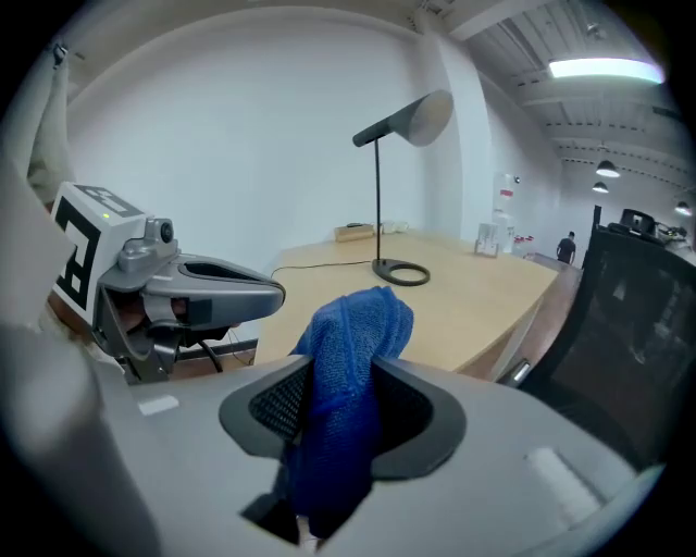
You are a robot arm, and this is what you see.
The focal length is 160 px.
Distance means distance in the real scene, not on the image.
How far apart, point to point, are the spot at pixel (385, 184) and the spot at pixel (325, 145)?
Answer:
49.2 centimeters.
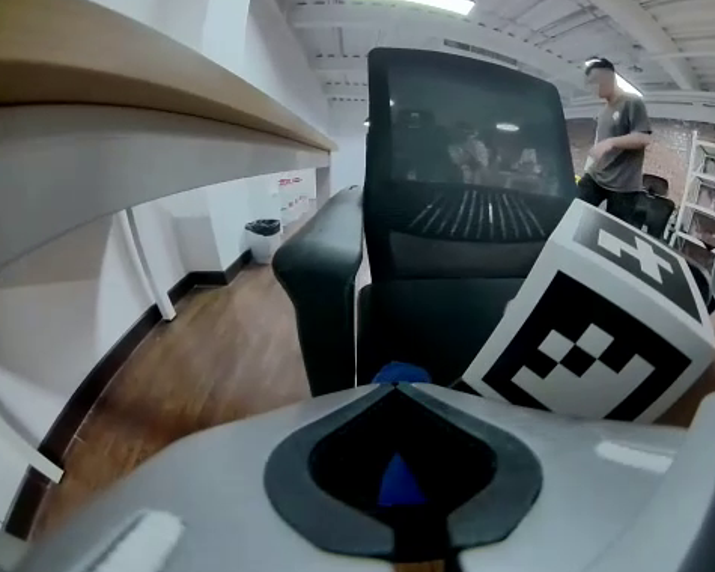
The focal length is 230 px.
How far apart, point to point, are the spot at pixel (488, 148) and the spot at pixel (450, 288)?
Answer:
31.8 centimeters.
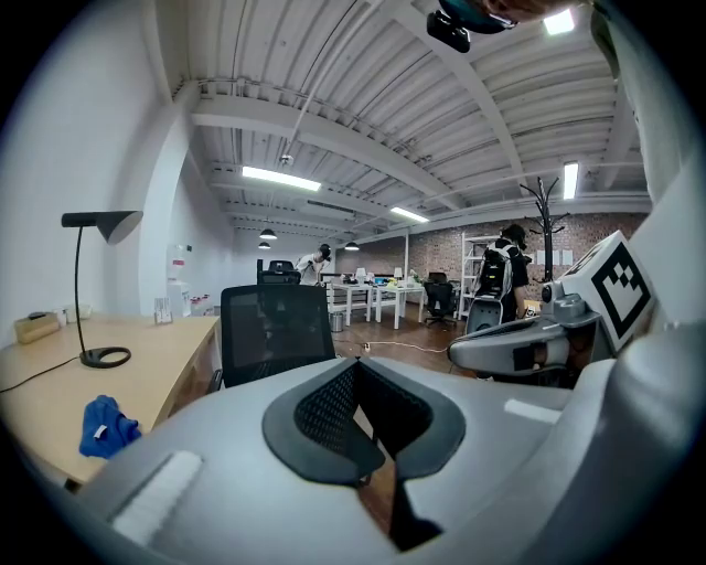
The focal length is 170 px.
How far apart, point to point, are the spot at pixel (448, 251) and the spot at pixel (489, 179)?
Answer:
220.0 centimeters.
